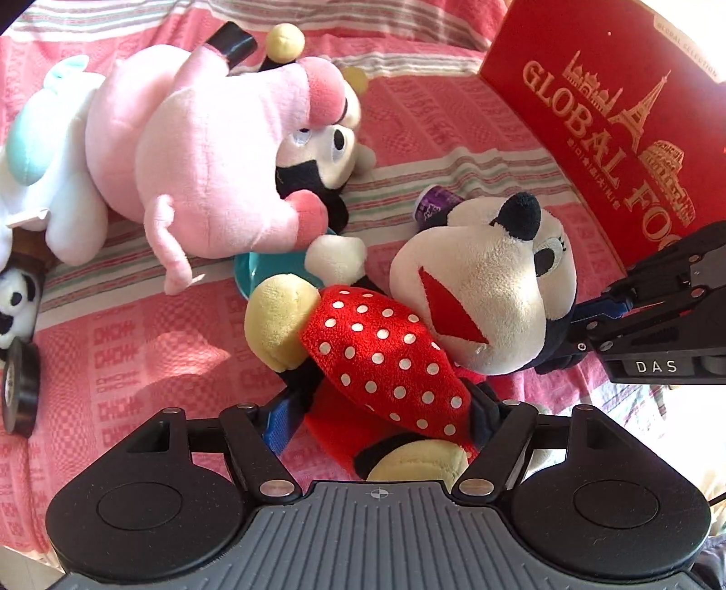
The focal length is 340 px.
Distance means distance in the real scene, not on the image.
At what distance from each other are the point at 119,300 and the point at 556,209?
39.7cm

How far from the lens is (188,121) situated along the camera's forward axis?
0.346 ft

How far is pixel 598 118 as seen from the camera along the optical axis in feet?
0.851

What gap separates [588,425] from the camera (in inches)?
3.08

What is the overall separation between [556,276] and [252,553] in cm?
15.3

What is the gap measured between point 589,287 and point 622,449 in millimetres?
247

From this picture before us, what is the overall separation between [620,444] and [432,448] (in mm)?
57

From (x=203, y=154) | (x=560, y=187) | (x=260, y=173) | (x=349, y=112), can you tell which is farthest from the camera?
(x=560, y=187)

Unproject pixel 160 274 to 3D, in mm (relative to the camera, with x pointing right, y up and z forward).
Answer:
(-158, 23, 211)

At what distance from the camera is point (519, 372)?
21.5 cm

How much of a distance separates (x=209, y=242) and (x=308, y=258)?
0.053 metres

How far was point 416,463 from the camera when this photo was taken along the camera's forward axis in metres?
0.093

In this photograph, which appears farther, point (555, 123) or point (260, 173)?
point (555, 123)

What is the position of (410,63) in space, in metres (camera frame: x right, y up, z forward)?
(0.049, 0.350, 0.393)

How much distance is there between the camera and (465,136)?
32.5 centimetres

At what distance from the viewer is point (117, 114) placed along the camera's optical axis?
0.408ft

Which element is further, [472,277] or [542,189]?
[542,189]

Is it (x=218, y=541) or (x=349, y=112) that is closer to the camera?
(x=218, y=541)

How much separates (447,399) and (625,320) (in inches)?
3.86

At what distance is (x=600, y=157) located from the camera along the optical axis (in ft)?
0.906

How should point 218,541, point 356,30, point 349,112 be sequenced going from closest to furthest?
1. point 218,541
2. point 349,112
3. point 356,30

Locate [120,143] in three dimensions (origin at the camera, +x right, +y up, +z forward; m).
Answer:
(-0.143, 0.091, 0.132)

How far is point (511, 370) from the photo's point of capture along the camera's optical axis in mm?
135
